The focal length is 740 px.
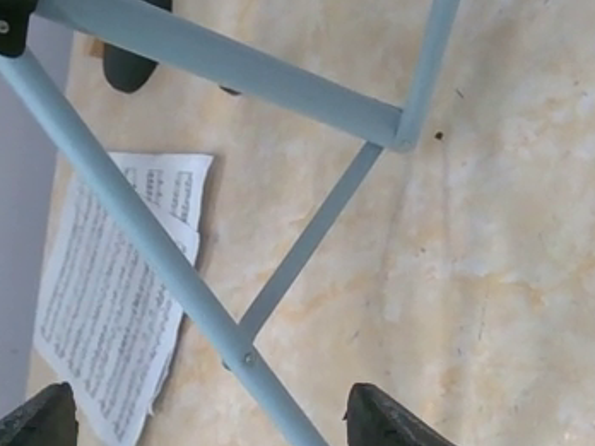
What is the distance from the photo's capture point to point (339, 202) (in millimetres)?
358

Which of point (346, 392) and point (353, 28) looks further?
point (353, 28)

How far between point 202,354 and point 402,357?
0.195 m

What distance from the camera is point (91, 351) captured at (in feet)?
2.255

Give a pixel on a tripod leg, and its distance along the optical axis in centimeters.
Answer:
(190, 289), 28.3 centimeters

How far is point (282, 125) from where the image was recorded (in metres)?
0.527

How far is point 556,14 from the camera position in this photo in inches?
14.76

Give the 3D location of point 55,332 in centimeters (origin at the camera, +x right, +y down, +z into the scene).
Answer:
(-25.8, 11.6, 76.1)

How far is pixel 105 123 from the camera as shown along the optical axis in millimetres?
772

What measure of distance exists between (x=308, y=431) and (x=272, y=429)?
6.25 inches

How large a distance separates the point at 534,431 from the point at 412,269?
0.110 metres

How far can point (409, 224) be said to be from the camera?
1.368 ft

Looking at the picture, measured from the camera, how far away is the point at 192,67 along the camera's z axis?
11.87 inches

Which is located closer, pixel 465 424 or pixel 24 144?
pixel 465 424

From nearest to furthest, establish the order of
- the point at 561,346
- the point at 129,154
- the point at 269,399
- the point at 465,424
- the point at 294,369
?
the point at 269,399
the point at 561,346
the point at 465,424
the point at 294,369
the point at 129,154

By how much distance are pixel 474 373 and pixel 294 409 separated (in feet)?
0.329

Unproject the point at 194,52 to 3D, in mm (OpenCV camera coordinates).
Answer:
(-42, -67, 297)

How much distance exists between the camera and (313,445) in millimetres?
316
